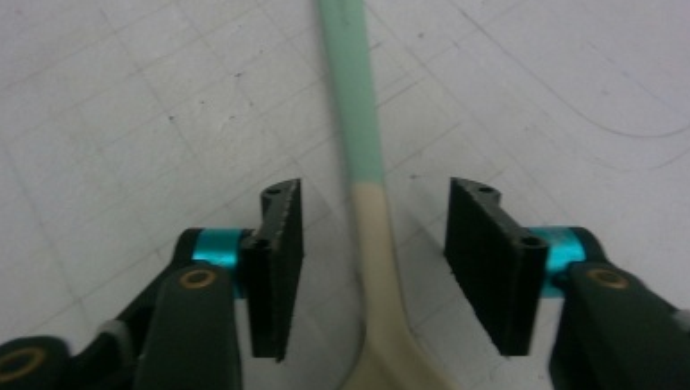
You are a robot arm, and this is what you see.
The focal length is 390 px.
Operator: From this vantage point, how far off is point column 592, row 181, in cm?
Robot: 11.6 centimeters
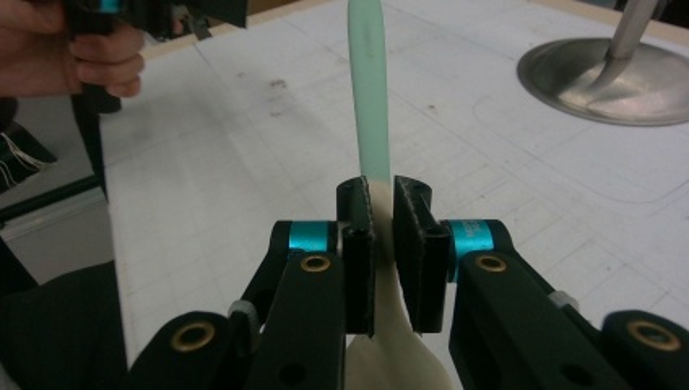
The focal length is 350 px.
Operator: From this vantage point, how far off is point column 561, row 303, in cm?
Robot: 6.2 centimeters
